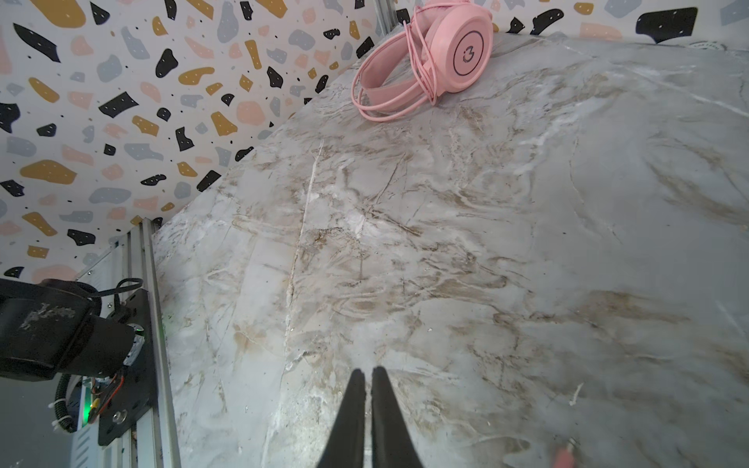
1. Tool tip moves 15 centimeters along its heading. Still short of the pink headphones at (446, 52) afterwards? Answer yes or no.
Yes
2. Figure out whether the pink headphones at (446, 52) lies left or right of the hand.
It's right for the pink headphones at (446, 52).
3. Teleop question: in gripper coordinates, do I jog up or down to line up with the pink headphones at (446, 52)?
Move the gripper up.
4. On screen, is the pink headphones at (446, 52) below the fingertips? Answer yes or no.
No.
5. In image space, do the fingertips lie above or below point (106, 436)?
The fingertips appear above point (106, 436) in the photo.
